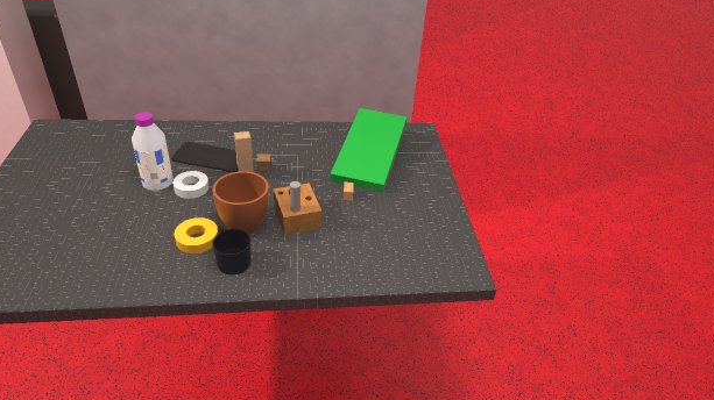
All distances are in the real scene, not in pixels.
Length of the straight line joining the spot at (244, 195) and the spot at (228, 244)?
~4.5 inches
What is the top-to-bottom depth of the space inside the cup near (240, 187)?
~3.2 inches
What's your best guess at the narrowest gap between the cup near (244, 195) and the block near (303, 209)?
~0.7 inches
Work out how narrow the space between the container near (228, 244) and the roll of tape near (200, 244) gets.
~1.1 inches
